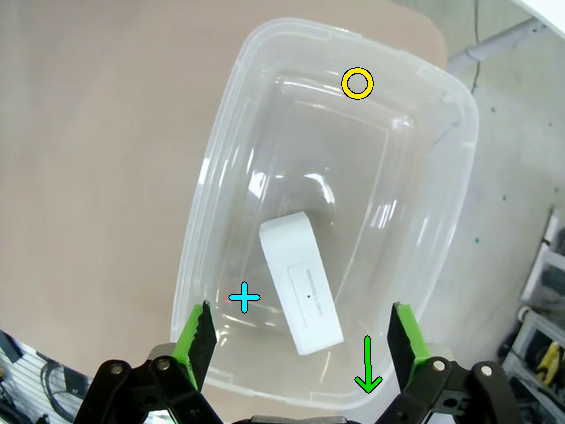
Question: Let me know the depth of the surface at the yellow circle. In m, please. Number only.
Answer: 0.308

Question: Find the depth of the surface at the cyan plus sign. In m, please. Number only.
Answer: 0.367

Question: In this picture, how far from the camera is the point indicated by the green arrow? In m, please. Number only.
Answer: 0.298

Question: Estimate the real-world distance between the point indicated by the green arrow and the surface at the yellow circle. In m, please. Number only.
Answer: 0.321

